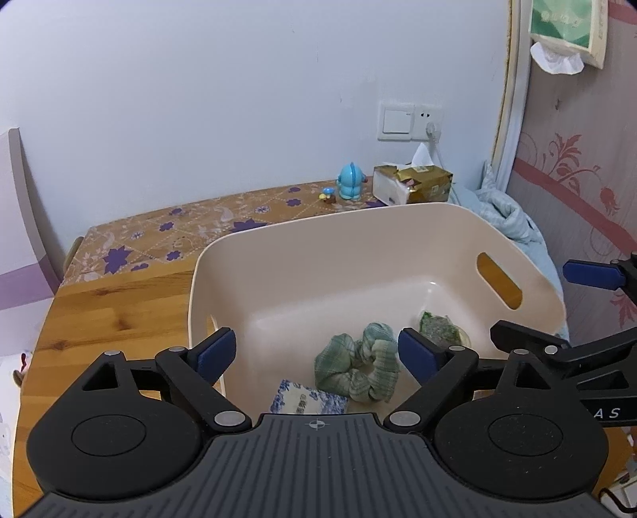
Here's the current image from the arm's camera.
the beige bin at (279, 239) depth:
0.290 meters
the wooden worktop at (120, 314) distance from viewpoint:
0.341 meters
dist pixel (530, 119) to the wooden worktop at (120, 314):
0.983 meters
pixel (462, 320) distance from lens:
0.330 meters
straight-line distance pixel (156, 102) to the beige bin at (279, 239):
0.403 meters
